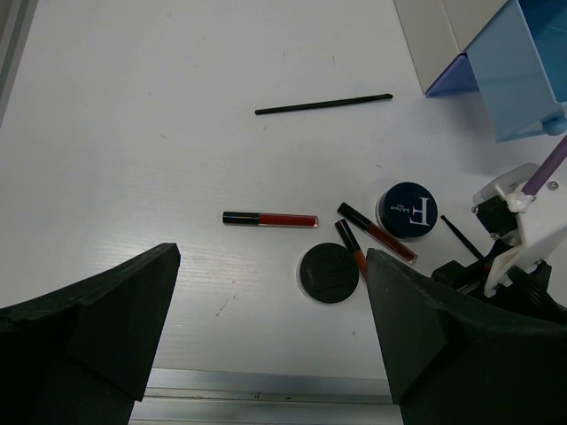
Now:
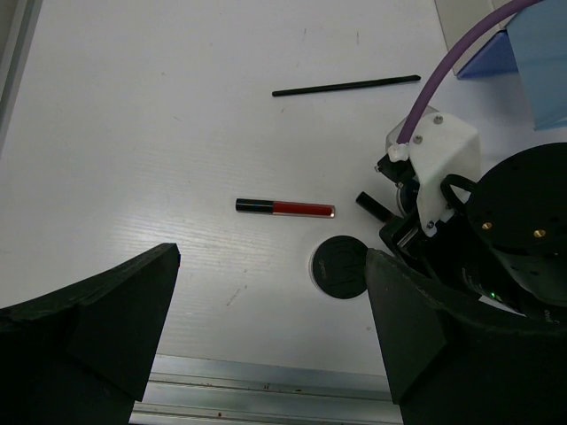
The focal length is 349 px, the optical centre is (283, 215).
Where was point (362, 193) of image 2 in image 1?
[343, 204]
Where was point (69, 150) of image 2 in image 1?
[56, 168]
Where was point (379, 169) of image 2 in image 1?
moved
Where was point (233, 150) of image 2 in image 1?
[219, 165]
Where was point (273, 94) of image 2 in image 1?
[255, 112]
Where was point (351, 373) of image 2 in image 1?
[339, 377]
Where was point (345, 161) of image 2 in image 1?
[326, 174]
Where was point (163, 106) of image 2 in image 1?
[150, 125]
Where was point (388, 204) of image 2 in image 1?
[368, 213]
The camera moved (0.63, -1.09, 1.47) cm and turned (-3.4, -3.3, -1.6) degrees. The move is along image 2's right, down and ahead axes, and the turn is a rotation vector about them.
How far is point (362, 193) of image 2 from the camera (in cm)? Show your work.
Match in image 1: (343, 204)
Lens distortion: small
With the camera's turn undone = (343, 204) rotated by (3.4, 3.3, 1.6) degrees = (365, 185)
Parallax in y = 185 − 193 = -8 px, too small to triangulate
Depth by eye ≈ 37.3 cm
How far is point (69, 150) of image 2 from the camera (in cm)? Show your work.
Match in image 1: (56, 168)
Lens distortion: small
With the camera's turn undone = (56, 168) rotated by (3.4, 3.3, 1.6) degrees = (83, 143)
Parallax in x = 83 − 69 = 14 px
Pixels from centre = 83 − 283 = -200 px
Depth = (focal length × move right − pixels from centre × move ahead) / parallax = (349 × 0.63 − (-200) × 1.47) / 14 = (219.87 − (-294)) / 14 = 513.87 / 14 = 36.7 cm
